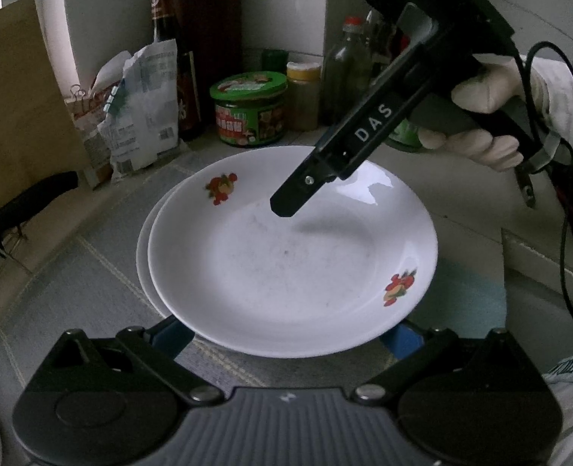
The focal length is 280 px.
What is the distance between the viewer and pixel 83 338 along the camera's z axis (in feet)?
0.237

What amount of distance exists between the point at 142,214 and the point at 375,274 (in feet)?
0.778

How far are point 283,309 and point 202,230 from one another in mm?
82

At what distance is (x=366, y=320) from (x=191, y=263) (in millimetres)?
109

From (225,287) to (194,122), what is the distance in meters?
0.293

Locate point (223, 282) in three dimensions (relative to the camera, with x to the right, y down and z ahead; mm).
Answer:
(-39, 31, 170)

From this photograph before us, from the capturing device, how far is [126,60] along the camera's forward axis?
25.1 cm

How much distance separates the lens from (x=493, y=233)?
0.863 feet

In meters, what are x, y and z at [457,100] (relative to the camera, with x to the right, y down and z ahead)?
(0.100, -0.079, 0.130)

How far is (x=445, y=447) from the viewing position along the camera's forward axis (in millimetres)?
34

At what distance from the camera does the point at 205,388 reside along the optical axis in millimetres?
61

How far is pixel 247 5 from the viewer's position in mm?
339

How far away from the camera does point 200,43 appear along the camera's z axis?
0.313 m

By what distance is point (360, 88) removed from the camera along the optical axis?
369 millimetres

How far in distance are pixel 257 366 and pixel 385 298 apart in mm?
96

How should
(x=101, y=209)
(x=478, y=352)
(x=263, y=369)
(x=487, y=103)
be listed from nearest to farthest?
1. (x=478, y=352)
2. (x=487, y=103)
3. (x=263, y=369)
4. (x=101, y=209)

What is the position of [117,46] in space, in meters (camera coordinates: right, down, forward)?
(-0.248, -0.276, 0.289)

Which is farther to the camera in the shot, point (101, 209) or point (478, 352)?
point (101, 209)

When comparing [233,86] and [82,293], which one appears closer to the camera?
[82,293]

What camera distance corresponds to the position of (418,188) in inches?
12.21

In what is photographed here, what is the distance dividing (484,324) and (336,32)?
0.416 m

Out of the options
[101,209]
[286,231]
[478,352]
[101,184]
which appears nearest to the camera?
[478,352]
